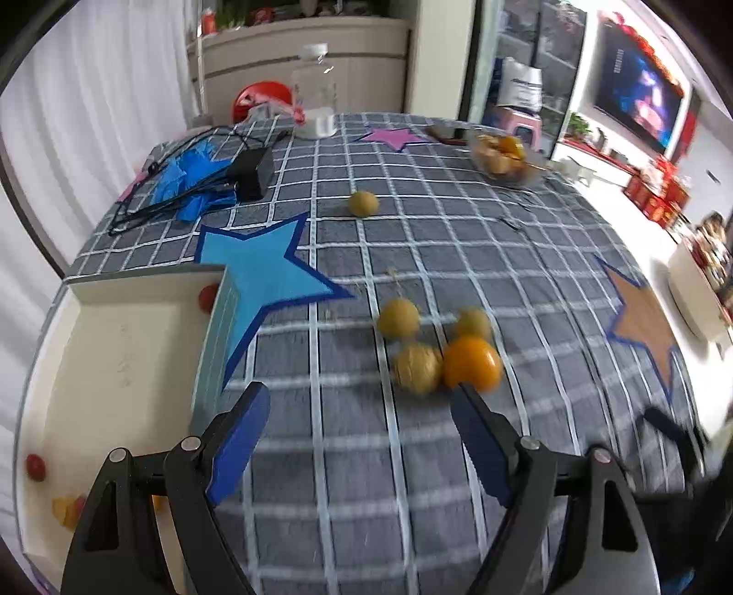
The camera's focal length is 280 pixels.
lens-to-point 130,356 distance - 0.163 m
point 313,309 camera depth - 0.195 m
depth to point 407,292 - 0.206 m
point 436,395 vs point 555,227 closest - point 436,395
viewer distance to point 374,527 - 0.117 m
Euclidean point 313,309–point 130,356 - 0.153 m
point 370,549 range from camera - 0.110 m
